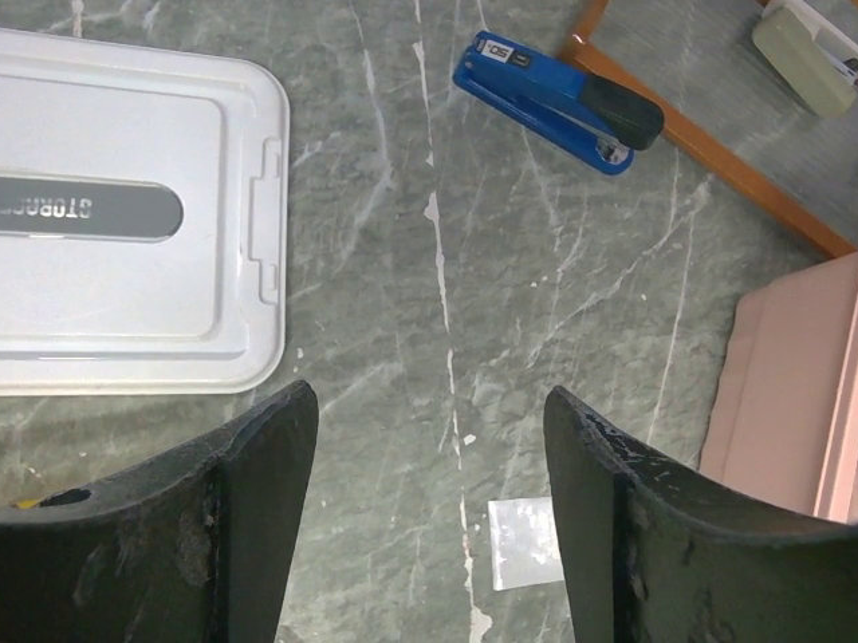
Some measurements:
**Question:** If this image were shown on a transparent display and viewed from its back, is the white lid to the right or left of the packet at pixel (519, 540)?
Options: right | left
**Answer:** right

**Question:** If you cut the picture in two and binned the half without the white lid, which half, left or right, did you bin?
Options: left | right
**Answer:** right

